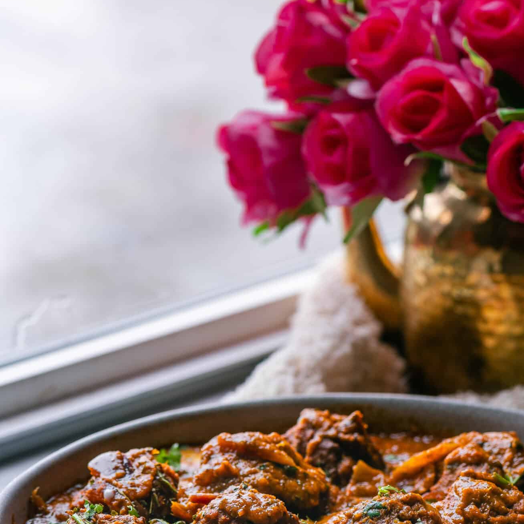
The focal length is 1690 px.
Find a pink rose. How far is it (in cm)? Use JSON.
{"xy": [435, 105], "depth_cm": 73.8}
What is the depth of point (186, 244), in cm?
103.0
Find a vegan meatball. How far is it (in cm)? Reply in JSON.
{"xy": [261, 469], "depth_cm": 66.3}
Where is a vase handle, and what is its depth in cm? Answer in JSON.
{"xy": [374, 274], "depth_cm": 88.7}
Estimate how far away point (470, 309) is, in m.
0.799
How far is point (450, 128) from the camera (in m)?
0.736
